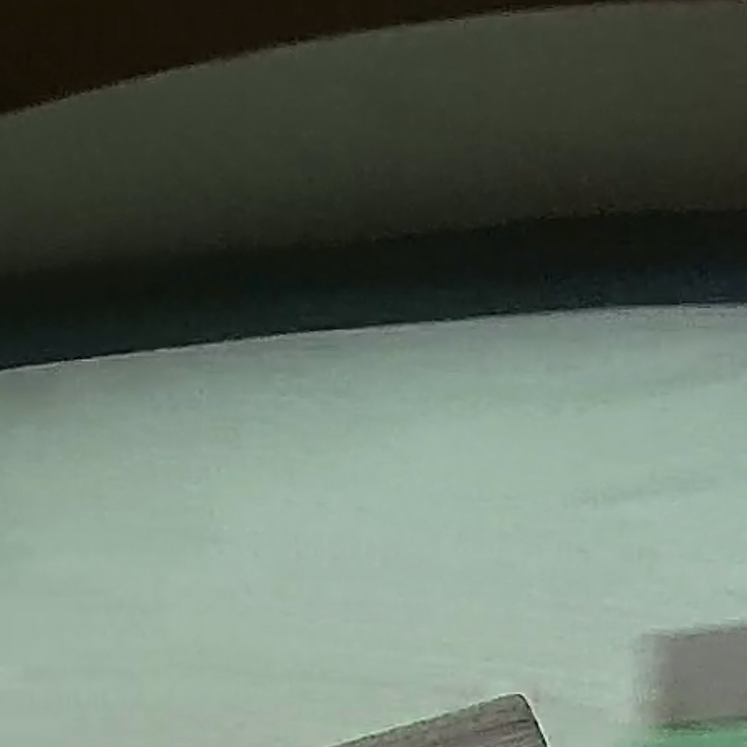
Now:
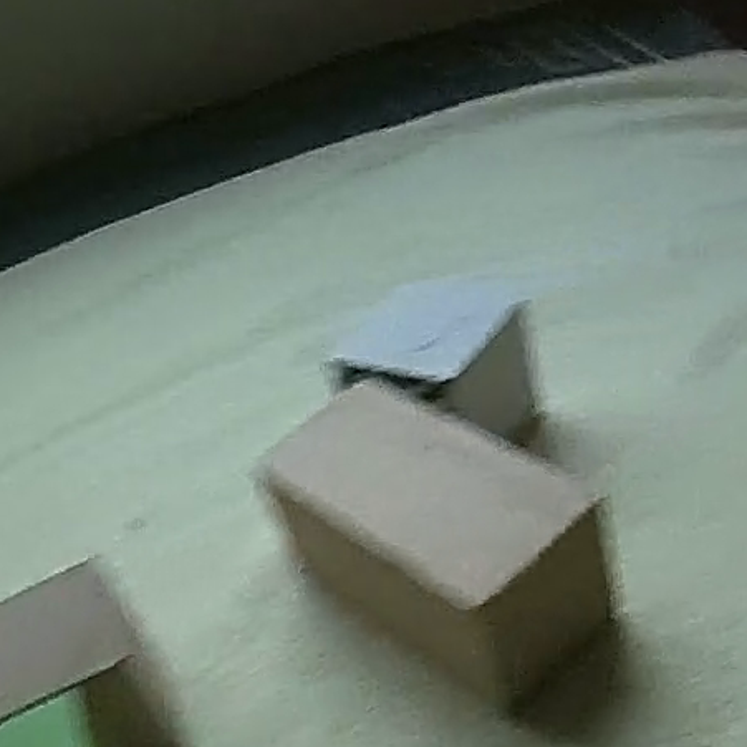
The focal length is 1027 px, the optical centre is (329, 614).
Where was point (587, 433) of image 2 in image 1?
out of view
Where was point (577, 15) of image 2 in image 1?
out of view
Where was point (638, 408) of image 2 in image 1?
out of view
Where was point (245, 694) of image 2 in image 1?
out of view
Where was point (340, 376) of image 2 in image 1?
out of view
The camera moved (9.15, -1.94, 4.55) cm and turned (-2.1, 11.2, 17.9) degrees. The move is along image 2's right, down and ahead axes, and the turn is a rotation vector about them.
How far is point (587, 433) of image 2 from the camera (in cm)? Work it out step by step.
In image 1: out of view, so can't triangulate
Estimated depth: about 20.7 cm
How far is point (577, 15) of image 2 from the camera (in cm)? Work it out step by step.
In image 1: out of view, so can't triangulate
Estimated depth: about 39.1 cm
